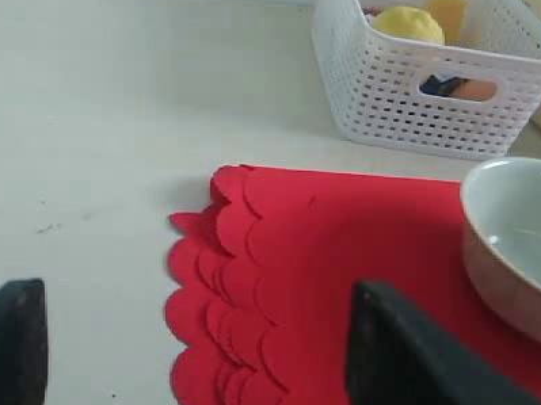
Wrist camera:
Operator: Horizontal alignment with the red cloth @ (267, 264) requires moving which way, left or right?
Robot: My answer: right.
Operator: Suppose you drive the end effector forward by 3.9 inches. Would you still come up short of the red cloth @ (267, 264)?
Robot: yes
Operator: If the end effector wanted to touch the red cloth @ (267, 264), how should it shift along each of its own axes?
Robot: Move 1.5 inches right, 4.6 inches down and 8.7 inches forward.
